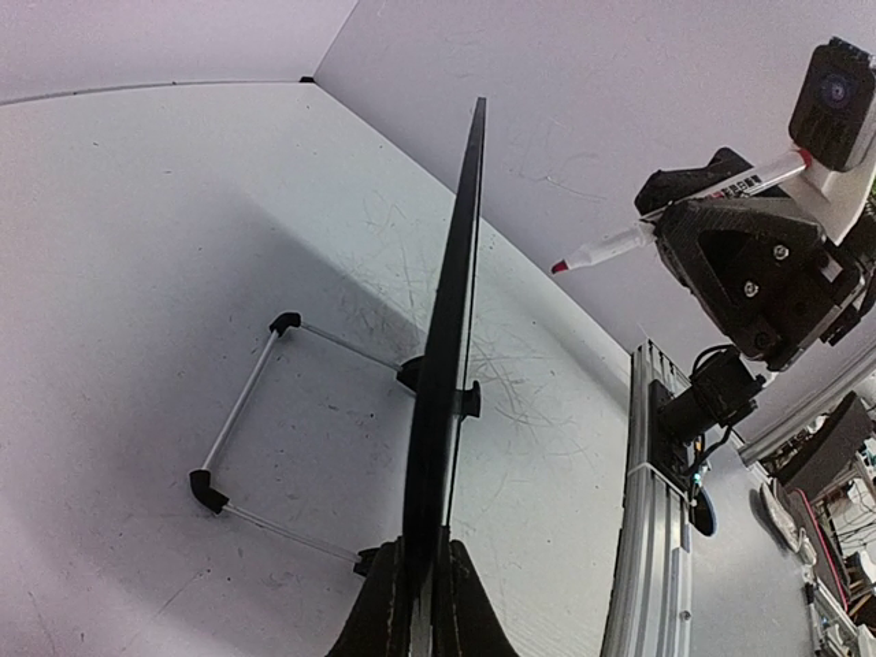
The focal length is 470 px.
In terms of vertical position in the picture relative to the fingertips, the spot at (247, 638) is further down.
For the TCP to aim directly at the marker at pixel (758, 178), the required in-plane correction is 13 centimeters right and 7 centimeters up.
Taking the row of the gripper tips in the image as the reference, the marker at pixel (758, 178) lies above it.
